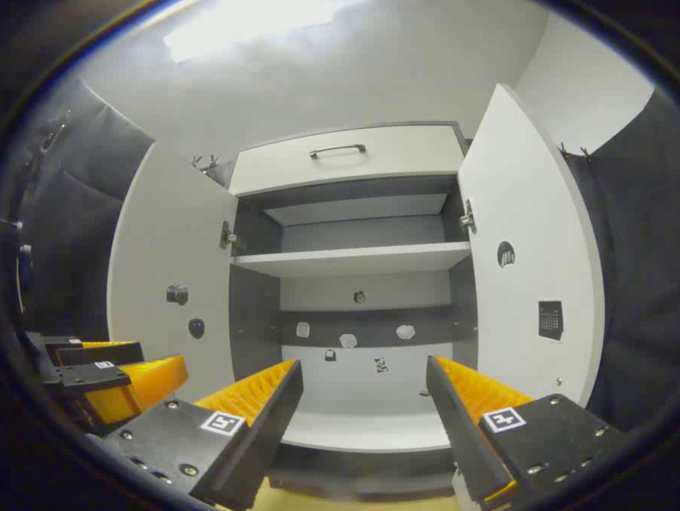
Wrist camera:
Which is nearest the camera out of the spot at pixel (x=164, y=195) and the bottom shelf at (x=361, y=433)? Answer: Should be the spot at pixel (x=164, y=195).
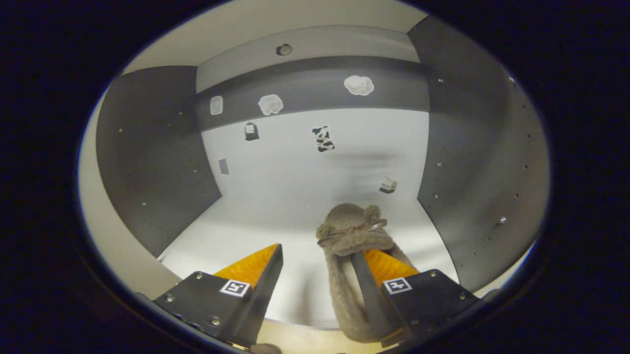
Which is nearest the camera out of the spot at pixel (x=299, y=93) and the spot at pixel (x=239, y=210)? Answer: Should be the spot at pixel (x=299, y=93).
